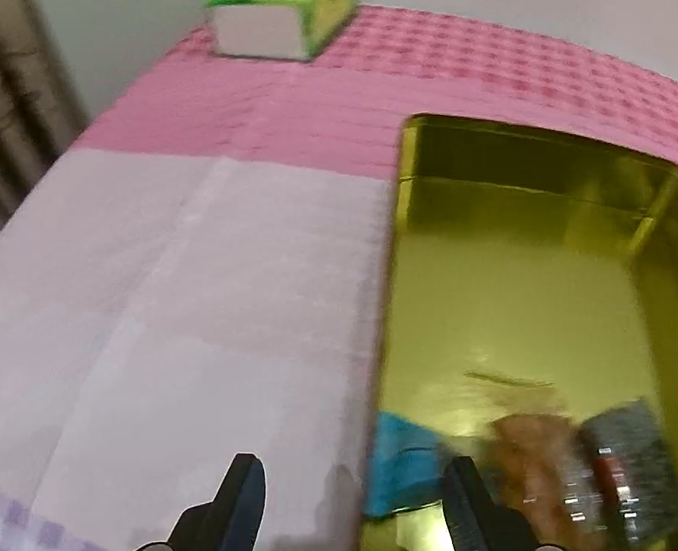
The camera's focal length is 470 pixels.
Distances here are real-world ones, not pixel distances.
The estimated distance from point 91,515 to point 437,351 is 17.4 cm.
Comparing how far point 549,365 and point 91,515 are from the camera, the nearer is point 91,515.
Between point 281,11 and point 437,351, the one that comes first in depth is point 437,351.
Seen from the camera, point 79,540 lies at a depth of 15.8 cm.
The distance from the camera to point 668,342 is 20.4 cm.
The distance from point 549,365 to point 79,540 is 23.0 cm.
